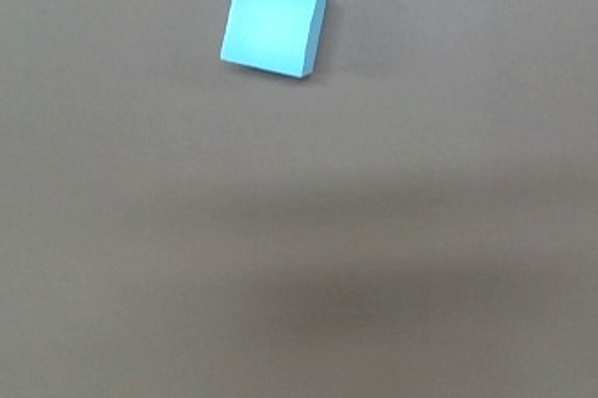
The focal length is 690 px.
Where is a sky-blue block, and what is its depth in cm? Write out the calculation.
Pixel: (273, 25)
Edges: (228, 16), (319, 36)
Apparent span = sqrt((319 - 228)^2 + (36 - 16)^2) = 93 px
True span ≈ 6.5 cm
Depth = focal length * true span / apparent span = 690 * 6.5 / 93 = 48.2 cm
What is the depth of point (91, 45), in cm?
54.1
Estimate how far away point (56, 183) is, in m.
0.565
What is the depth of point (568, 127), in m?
0.536
